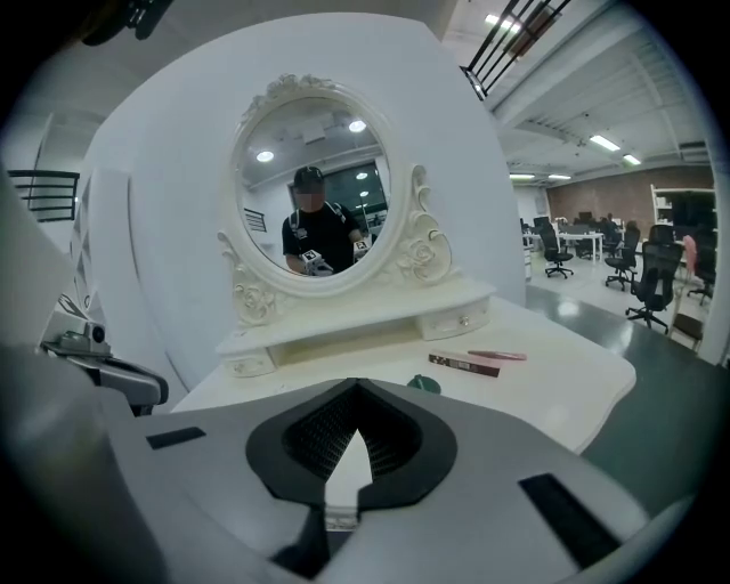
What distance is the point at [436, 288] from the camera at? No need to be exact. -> 444 millimetres
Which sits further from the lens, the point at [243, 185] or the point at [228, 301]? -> The point at [228, 301]
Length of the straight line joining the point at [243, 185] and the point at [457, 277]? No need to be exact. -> 702 millimetres
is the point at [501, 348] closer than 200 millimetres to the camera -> No
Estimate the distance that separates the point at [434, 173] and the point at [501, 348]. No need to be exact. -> 449 millimetres
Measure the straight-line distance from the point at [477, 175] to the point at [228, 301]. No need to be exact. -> 901 millimetres
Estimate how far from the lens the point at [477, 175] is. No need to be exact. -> 396 millimetres
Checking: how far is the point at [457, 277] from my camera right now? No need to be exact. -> 444 millimetres
